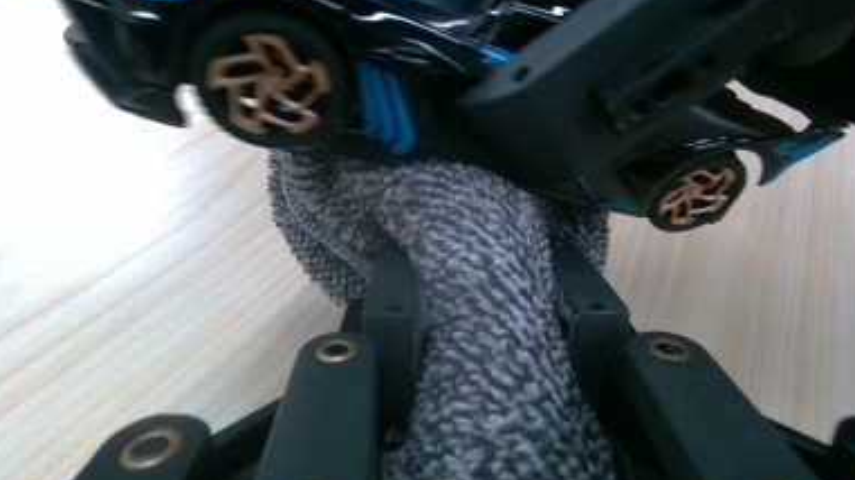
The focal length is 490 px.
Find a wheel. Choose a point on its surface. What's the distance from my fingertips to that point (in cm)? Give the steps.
Where the fingertips would meet: at (470, 274), depth ≈ 11.4 cm
Wheel: at (268, 72), depth ≈ 7.3 cm
Forward = object depth - fingertip depth = 7.3 - 11.4 = -4.1 cm
Right of the fingertips ≈ -3.4 cm
Down from the fingertips ≈ -3.3 cm
Distance = sqrt(forward^2 + right^2 + down^2) = sqrt((-4.1)^2 + (-3.4)^2 + (-3.3)^2) = 6.3 cm
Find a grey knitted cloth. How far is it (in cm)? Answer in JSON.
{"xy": [503, 449], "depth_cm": 5.5}
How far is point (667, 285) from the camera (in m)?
0.211
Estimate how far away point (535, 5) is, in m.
0.086
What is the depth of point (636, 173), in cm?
9.9
